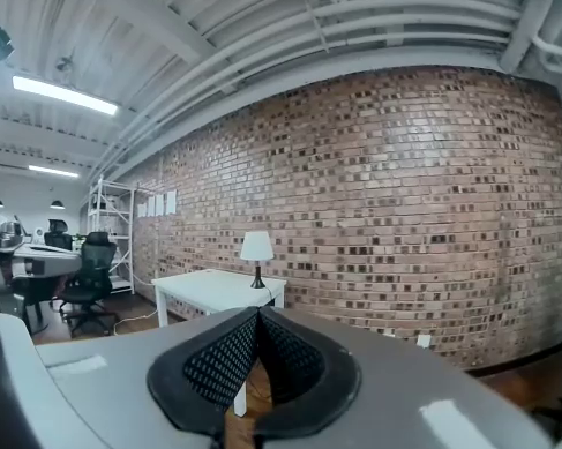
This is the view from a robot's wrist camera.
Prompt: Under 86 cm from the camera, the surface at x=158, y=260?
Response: No

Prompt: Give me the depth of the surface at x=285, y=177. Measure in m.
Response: 1.335

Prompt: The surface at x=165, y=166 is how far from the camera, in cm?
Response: 202.9

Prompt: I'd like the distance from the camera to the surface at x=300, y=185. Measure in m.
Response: 1.286

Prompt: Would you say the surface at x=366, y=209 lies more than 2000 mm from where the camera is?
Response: No

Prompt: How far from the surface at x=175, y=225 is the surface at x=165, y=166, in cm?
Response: 91.2

